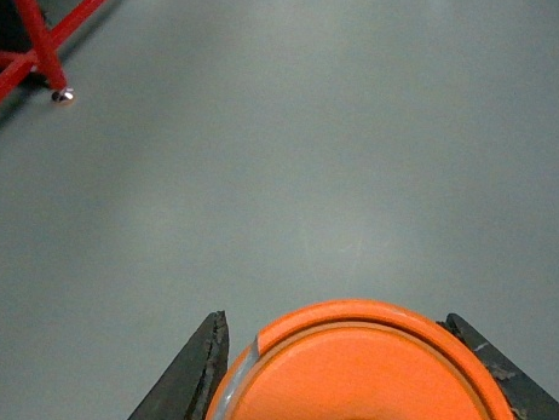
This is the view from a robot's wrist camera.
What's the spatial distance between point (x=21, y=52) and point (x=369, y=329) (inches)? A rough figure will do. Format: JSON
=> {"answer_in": 75}
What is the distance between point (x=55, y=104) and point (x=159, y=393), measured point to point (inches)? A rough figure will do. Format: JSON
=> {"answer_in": 72}
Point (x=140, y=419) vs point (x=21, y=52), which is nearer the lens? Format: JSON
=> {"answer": "point (x=140, y=419)"}
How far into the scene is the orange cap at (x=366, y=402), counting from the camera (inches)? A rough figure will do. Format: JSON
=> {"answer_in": 3}
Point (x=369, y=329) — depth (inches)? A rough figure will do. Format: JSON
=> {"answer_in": 3}
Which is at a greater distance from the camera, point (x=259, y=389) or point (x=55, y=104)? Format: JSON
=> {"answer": "point (x=55, y=104)"}
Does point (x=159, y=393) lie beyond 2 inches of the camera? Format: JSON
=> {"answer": true}
